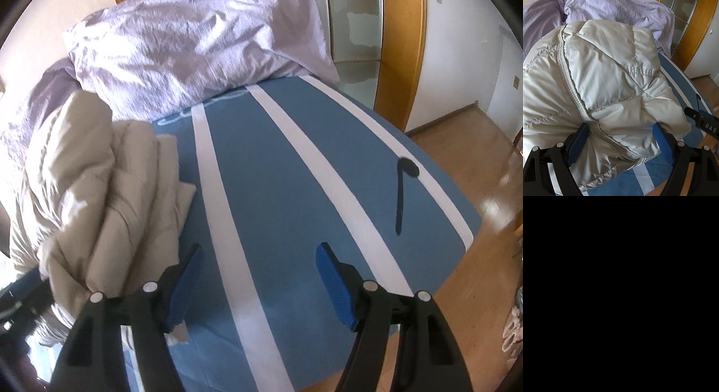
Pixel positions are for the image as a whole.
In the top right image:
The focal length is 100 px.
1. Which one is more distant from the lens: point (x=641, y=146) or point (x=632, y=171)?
Ranking point (x=641, y=146) and point (x=632, y=171) by depth, the farther comes out as point (x=632, y=171).
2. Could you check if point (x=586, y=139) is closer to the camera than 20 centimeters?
Yes
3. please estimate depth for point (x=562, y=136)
The camera sees point (x=562, y=136) at a depth of 9.4 centimeters.
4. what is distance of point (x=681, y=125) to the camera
The z-distance from the camera to point (x=681, y=125) is 10.9 centimeters.
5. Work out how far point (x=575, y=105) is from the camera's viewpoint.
From the lens, point (x=575, y=105) is about 11.0 centimeters away.
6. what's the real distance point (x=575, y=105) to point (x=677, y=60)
The straight-line distance between point (x=575, y=105) and point (x=677, y=60) is 132.2 centimeters.
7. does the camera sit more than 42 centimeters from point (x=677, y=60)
Yes
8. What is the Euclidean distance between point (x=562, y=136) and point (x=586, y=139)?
A straight line from point (x=562, y=136) to point (x=586, y=139) would be 3.0 centimeters long.
